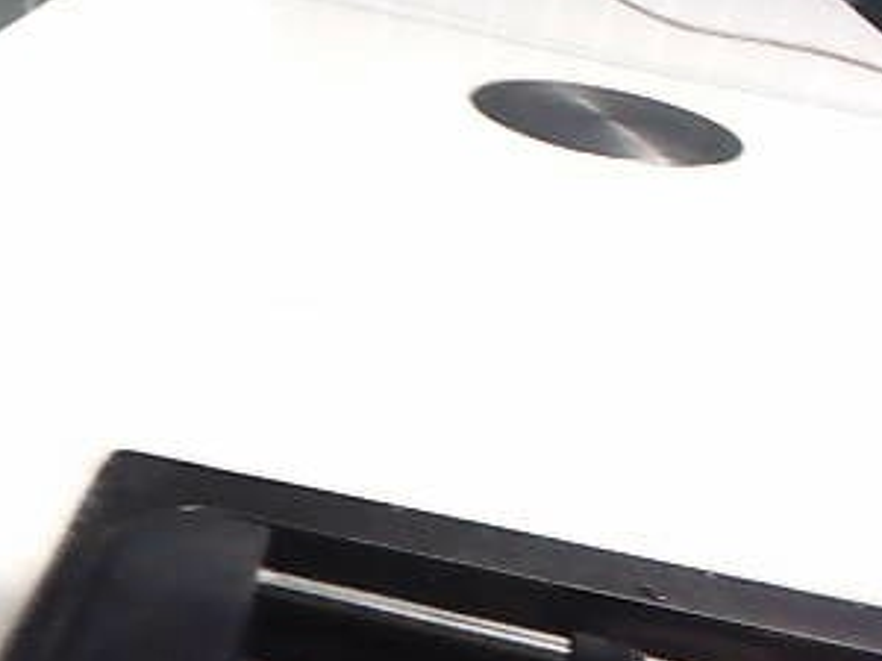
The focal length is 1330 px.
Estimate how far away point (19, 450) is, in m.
0.399
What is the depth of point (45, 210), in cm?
57.6
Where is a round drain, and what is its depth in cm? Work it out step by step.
Position in the image: (565, 113)
Endpoints: (471, 95), (742, 149)
Span in pixels = sqrt((742 - 471)^2 + (149 - 95)^2) = 276 px
Actual span ≈ 16.8 cm
Depth = focal length * actual span / span in pixels = 1330 * 16.8 / 276 = 81.0 cm
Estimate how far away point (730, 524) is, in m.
0.421
